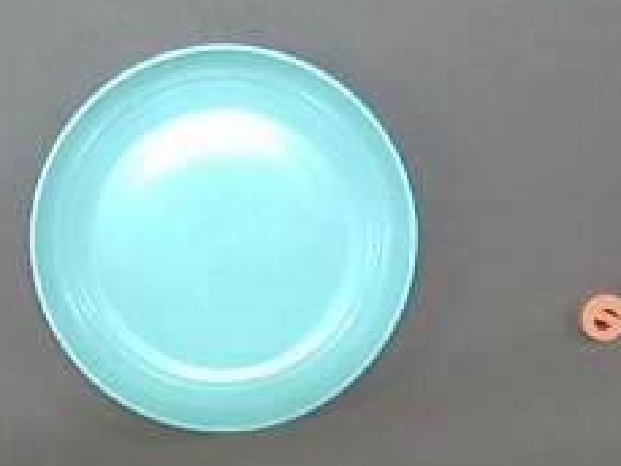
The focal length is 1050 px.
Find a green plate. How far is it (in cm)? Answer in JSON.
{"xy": [226, 209], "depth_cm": 55.4}
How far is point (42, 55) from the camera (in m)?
0.546
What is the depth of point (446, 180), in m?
0.560
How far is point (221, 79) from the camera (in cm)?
53.7
